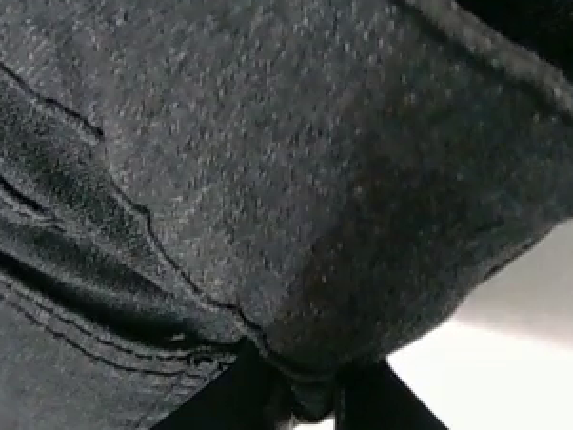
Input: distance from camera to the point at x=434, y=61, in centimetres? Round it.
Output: Around 9 centimetres
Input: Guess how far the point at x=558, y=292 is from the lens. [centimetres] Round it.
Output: Around 12 centimetres
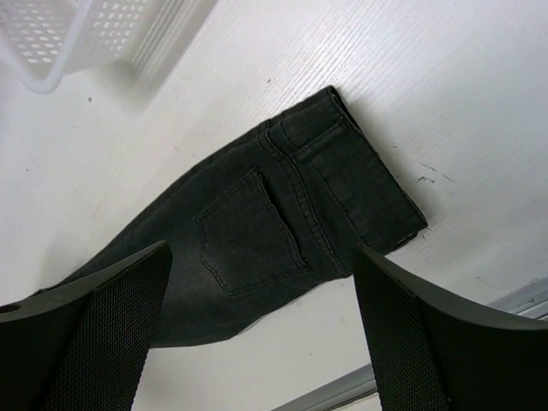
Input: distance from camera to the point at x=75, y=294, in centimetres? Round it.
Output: Around 9 centimetres
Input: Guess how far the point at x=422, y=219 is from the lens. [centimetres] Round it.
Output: Around 28 centimetres
